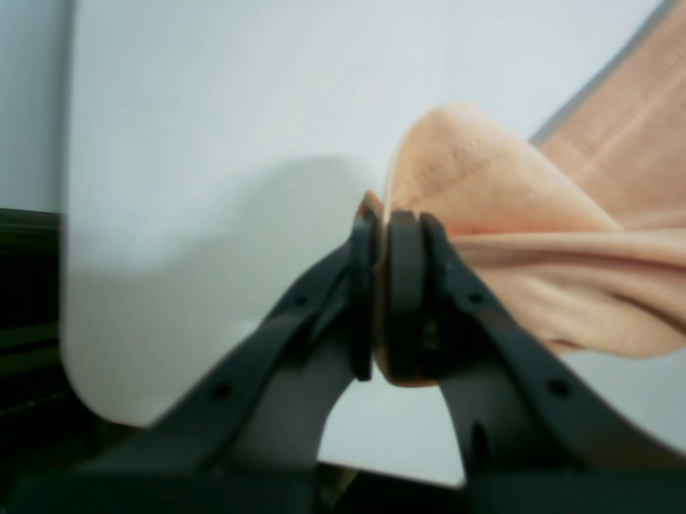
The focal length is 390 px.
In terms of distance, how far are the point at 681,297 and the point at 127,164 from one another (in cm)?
27.3

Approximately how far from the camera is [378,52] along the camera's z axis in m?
0.19

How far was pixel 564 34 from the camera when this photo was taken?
0.495 feet

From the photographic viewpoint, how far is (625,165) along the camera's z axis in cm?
13.1

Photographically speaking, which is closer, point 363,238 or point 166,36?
point 363,238

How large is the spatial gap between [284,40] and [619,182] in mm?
170

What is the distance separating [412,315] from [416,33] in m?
0.15

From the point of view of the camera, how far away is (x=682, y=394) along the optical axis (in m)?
0.13

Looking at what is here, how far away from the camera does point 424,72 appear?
0.589 ft

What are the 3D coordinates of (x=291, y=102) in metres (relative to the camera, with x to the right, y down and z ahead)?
(-0.025, -0.079, 0.205)

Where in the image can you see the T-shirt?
(572, 236)

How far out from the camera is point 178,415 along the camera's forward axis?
6.1cm

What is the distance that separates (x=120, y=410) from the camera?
25.2 centimetres

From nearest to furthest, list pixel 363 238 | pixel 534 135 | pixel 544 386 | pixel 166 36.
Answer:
pixel 544 386
pixel 363 238
pixel 534 135
pixel 166 36

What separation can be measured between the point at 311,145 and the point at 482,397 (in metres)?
0.16

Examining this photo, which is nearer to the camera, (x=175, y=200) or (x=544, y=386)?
(x=544, y=386)

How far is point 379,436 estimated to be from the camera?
0.642ft

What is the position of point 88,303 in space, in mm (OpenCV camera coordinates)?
(-147, 27, 249)
